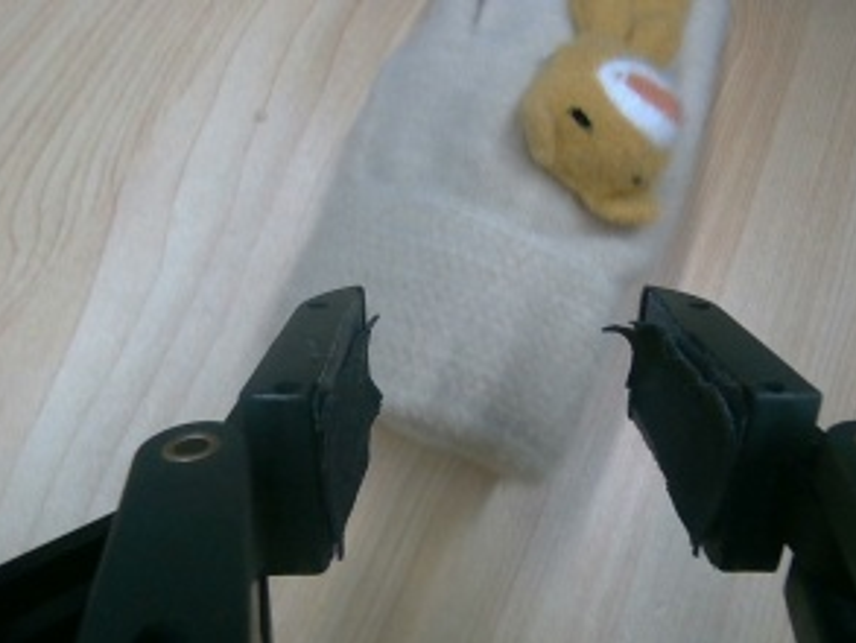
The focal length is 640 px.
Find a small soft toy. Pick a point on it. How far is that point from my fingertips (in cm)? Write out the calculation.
Where the fingertips would meet: at (489, 323), depth ≈ 10.8 cm
Small soft toy: at (600, 109), depth ≈ 14.1 cm
Ahead = object depth - fingertip depth = 14.1 - 10.8 = 3.3 cm
Right of the fingertips ≈ 2.6 cm
Down from the fingertips ≈ -4.9 cm
Straight-line distance = √(ahead² + right² + down²) = √(3.3² + 2.6² + (-4.9)²) = 6.5 cm
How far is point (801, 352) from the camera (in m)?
0.187
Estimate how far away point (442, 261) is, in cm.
16.0
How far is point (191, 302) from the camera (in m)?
0.175
